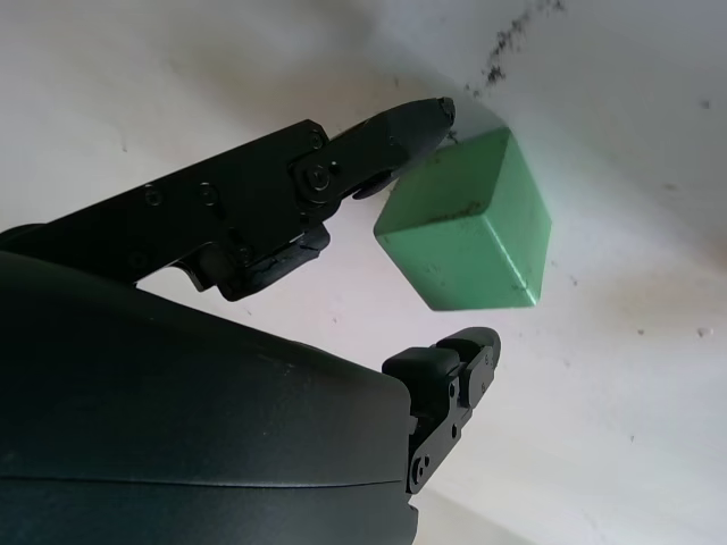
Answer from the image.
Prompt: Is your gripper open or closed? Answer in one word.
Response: Open

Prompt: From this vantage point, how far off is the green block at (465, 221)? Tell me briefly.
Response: 0.148 meters, roughly.

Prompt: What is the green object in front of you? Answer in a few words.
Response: A green cube-shaped block

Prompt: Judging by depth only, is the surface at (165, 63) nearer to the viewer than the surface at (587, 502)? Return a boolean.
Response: true

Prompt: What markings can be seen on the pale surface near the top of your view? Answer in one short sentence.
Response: There is a trail of dark, speckled smudges on it.

